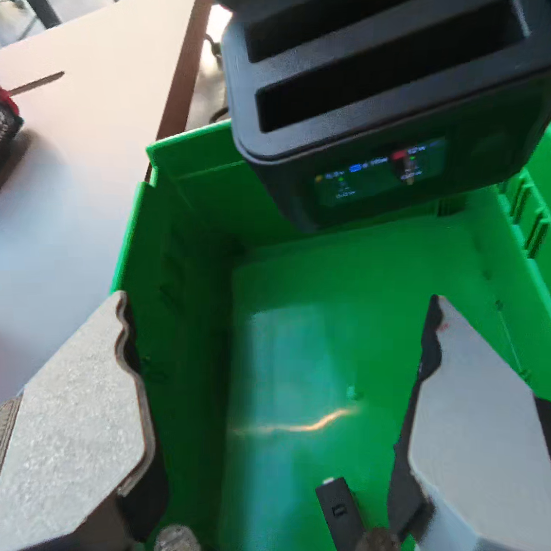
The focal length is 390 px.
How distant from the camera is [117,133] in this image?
35.3cm

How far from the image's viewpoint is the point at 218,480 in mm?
215

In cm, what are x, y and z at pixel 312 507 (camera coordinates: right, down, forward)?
(2.0, 12.6, 19.5)

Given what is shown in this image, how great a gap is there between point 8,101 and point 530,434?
0.478 metres

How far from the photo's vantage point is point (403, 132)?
0.090 meters

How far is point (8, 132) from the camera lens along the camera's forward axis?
0.389 meters

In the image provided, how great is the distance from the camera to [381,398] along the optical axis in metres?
0.221

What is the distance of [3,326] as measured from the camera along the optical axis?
24.6 centimetres

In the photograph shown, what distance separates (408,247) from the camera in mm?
282

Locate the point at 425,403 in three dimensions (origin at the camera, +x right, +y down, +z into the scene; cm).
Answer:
(3.2, 2.8, 8.1)

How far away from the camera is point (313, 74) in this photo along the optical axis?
0.098m

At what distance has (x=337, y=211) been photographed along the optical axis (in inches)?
4.64

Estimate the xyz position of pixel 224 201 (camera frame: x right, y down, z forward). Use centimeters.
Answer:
(-3.6, -4.9, 28.6)
